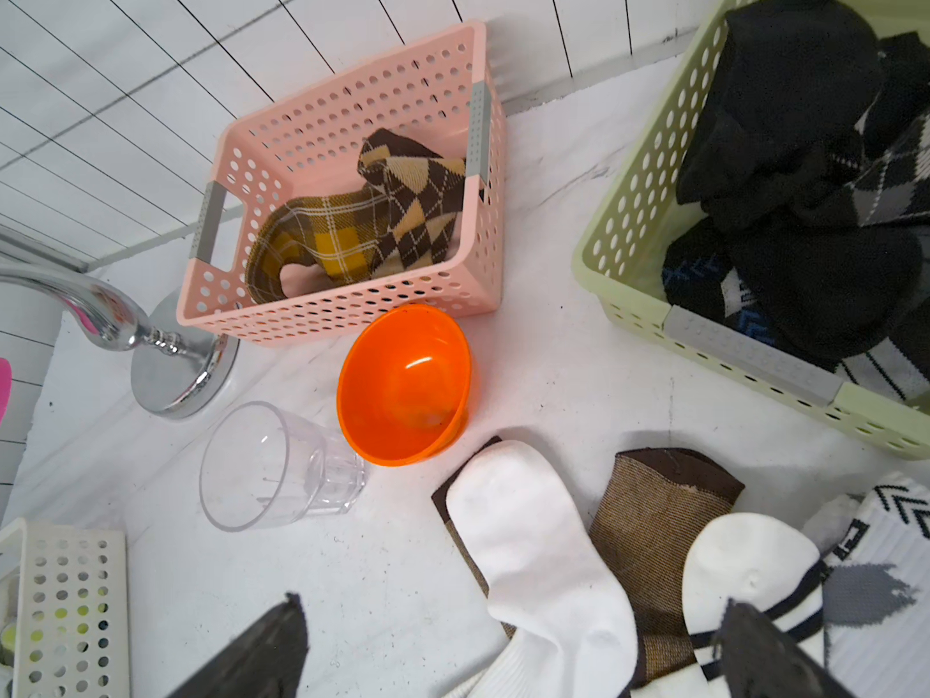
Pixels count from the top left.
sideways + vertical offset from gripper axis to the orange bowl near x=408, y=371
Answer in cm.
The alignment correction needed for the orange bowl near x=408, y=371 in the tool frame is 8.7 cm to the left and 5.9 cm down.
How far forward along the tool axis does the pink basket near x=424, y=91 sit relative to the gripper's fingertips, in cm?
40.1 cm ahead.
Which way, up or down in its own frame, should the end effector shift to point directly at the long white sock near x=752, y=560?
You'd move down.
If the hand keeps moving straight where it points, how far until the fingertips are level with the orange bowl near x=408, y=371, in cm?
25.1 cm or so.
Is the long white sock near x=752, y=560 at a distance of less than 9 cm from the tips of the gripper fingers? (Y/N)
N
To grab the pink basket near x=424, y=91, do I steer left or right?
Left, that's it.
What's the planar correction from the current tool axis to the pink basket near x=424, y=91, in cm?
Move the gripper 8.4 cm to the left and 13.5 cm up.
